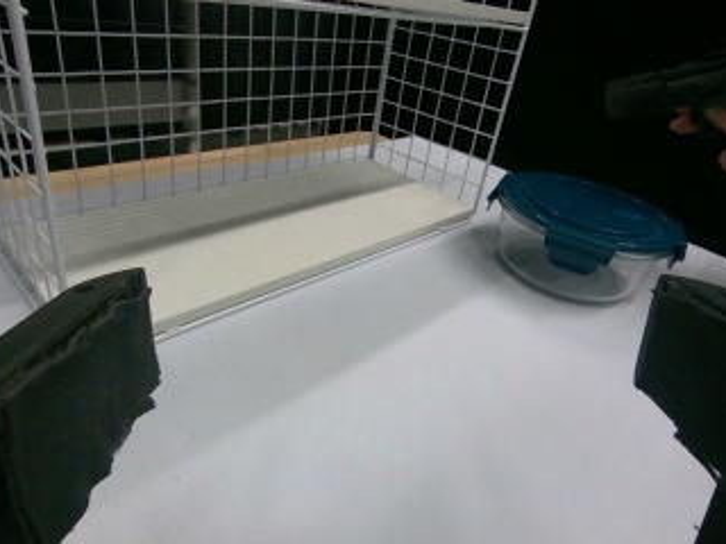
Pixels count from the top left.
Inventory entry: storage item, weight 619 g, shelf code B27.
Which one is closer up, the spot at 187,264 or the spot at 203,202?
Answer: The spot at 187,264
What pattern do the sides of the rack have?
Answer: a grid of wires
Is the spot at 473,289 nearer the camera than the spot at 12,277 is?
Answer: No
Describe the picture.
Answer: A white wire rack and a clear round container with a blue lid sit on a white surface, with two dark gripper fingers in the foreground.
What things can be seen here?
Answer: wire rack, lidded container, gripper fingers, white table
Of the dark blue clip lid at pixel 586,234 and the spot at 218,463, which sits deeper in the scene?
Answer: The dark blue clip lid at pixel 586,234
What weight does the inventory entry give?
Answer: 619 g
